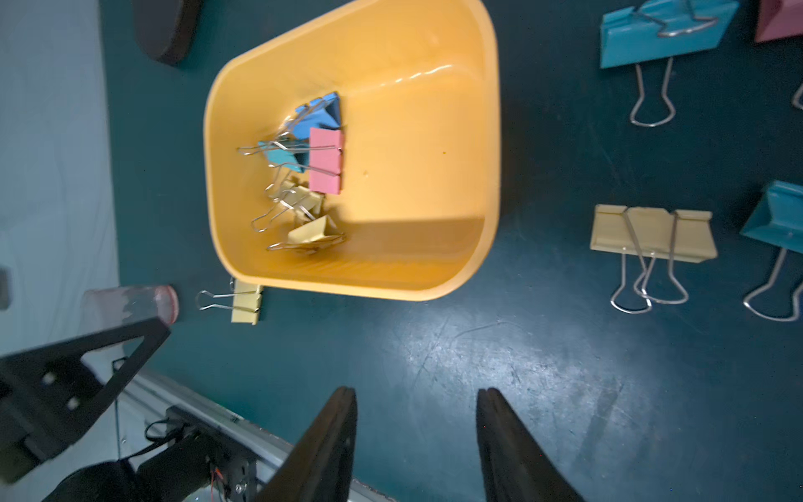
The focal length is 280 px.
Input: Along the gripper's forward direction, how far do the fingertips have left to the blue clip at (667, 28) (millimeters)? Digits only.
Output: 115
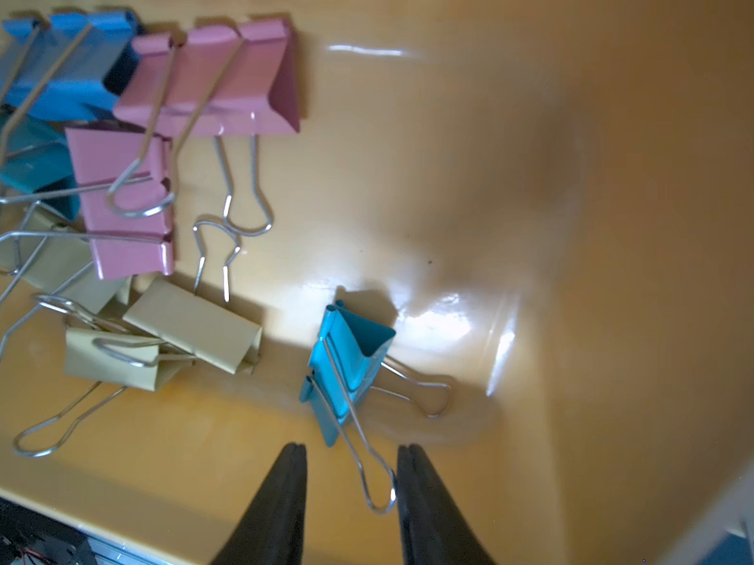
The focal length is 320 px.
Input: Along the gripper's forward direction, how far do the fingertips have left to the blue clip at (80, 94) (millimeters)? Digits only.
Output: 49
